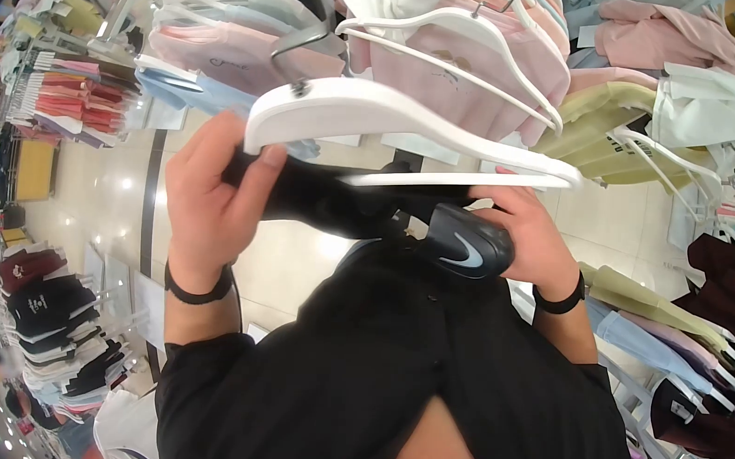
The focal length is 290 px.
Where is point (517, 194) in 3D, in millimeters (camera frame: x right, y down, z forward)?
(163, -38, 280)

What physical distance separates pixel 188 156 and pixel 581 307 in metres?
0.46

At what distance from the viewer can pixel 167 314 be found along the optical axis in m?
0.27

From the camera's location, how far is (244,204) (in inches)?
6.88

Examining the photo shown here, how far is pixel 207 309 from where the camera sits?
0.26 meters

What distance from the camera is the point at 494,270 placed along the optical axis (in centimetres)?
26.7

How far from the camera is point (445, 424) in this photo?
16.0 cm

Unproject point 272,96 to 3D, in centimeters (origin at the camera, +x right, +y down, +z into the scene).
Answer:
(-4.3, -5.9, 11.3)

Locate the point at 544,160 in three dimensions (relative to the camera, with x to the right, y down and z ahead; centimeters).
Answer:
(11.8, -4.6, 16.1)

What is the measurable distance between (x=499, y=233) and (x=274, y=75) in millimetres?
560

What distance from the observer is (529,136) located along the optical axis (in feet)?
1.84

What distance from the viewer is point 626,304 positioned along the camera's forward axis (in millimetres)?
405

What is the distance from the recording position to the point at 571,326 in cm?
28.7

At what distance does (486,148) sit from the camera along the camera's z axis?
0.14 m
